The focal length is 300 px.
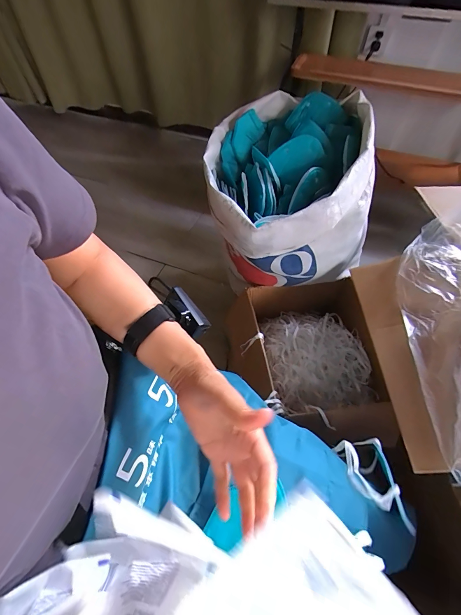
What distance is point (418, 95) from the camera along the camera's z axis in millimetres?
1099

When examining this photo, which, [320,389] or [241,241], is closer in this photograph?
[241,241]

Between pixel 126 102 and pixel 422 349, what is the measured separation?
186.1 centimetres

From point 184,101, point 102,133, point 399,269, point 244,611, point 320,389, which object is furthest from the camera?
point 102,133

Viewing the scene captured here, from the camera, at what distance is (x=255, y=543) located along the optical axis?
184mm

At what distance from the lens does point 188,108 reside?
148.4cm

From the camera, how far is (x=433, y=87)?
3.440 feet

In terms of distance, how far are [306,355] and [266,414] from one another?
51.0cm

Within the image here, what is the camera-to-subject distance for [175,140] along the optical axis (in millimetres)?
1674

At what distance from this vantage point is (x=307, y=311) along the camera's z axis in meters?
0.883

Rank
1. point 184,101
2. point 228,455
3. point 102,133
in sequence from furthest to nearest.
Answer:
point 102,133 → point 184,101 → point 228,455

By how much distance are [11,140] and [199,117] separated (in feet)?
5.139

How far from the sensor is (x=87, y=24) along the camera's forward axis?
1.383 meters

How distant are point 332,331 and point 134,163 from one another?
1.482 meters

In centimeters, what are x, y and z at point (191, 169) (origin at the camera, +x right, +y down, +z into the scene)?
(-21.4, -75.3, 161.1)

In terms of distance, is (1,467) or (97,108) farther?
(97,108)

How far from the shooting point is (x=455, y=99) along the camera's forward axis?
1092 millimetres

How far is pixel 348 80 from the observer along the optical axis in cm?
107.8

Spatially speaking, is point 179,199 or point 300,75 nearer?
point 300,75

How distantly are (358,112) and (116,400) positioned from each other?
2.434 feet

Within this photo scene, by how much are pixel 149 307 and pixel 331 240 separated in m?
0.431

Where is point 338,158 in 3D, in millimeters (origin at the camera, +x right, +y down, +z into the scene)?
(222, -306, 609)

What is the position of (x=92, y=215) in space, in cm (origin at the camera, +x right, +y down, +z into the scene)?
(-12.9, -8.6, 27.5)
